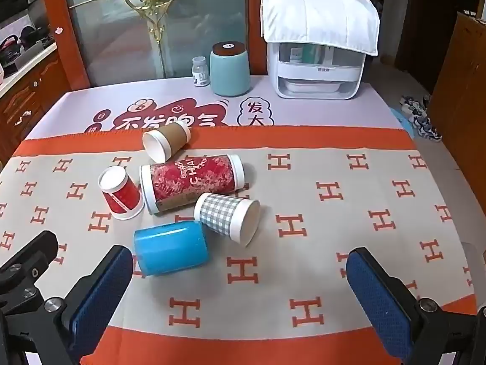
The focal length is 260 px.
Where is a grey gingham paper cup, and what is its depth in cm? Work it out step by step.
Position in the image: (233, 217)
Edge pixels: (217, 232), (236, 198)
Span in the image = sqrt((236 - 217)^2 + (232 - 198)^2) = 39 px
Physical span: about 5.9 cm
Depth = focal length * physical span / span in the image = 260 * 5.9 / 39 = 39.3 cm
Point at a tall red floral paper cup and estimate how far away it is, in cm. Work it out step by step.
Position in the image: (172, 184)
Edge pixels: (142, 190), (243, 170)
Span in the image = sqrt((243 - 142)^2 + (190 - 170)^2) = 103 px
Physical span: about 17.4 cm
Depth = focal length * physical span / span in the image = 260 * 17.4 / 103 = 43.9 cm
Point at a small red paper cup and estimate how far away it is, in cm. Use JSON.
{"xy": [121, 192], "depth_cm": 41.0}
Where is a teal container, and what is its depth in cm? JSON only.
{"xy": [228, 60], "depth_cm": 63.4}
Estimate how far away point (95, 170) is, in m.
0.536
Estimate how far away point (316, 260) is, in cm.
38.8
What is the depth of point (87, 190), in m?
0.497
